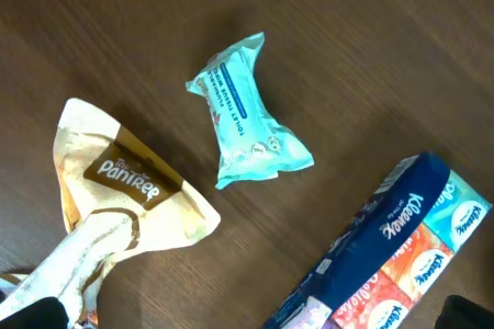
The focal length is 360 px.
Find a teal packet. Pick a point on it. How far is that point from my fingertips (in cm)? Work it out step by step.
Where the fingertips would meet: pixel (262, 317), depth ≈ 9.5 cm
Teal packet: pixel (261, 148), depth ≈ 28.4 cm
Ahead = object depth - fingertip depth = 28.4 - 9.5 = 18.9 cm
Right of the fingertips ≈ -0.3 cm
Down from the fingertips ≈ -6.8 cm
Straight-line distance = √(ahead² + right² + down²) = √(18.9² + (-0.3)² + (-6.8)²) = 20.1 cm
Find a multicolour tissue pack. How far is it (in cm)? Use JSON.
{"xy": [345, 309], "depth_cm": 26.8}
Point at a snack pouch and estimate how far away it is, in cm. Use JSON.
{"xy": [137, 212], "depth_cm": 27.1}
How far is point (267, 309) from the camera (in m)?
0.319
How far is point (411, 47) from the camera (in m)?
0.366
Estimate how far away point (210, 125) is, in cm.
32.8
